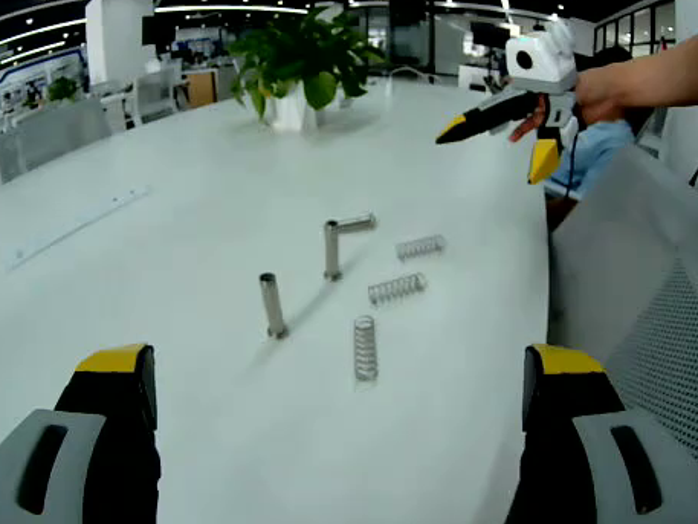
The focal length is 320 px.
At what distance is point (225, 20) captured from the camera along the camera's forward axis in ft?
14.981

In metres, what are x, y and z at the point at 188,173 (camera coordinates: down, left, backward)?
(-0.152, 0.288, -0.513)

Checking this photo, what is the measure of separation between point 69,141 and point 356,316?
107.1 centimetres

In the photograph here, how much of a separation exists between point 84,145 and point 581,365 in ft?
3.943

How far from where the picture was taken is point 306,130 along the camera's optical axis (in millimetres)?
725

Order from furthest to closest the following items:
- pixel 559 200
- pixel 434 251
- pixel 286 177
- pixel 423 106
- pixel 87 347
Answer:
1. pixel 423 106
2. pixel 559 200
3. pixel 286 177
4. pixel 434 251
5. pixel 87 347

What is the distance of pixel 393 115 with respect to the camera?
884mm

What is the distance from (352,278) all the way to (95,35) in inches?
249.16

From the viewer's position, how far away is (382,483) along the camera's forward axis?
15.7 centimetres

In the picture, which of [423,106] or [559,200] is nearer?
[559,200]

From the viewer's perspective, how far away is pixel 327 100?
0.640 m

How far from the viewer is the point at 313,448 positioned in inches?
6.90

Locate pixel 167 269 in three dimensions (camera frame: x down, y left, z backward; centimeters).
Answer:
(1.4, 19.0, -30.2)

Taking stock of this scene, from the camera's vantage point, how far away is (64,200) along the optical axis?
1.381 ft

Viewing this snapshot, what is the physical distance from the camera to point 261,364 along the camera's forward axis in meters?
0.225

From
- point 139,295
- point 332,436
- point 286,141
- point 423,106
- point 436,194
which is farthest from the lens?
point 423,106

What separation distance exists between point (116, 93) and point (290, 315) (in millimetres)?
3211

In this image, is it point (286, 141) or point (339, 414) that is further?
point (286, 141)

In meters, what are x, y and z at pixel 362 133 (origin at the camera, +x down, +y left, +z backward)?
(-0.297, -0.034, -0.708)

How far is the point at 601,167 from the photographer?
771 mm

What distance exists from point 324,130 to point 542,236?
0.556 m

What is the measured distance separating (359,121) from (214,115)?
0.496m

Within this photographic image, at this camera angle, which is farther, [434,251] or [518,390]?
[434,251]
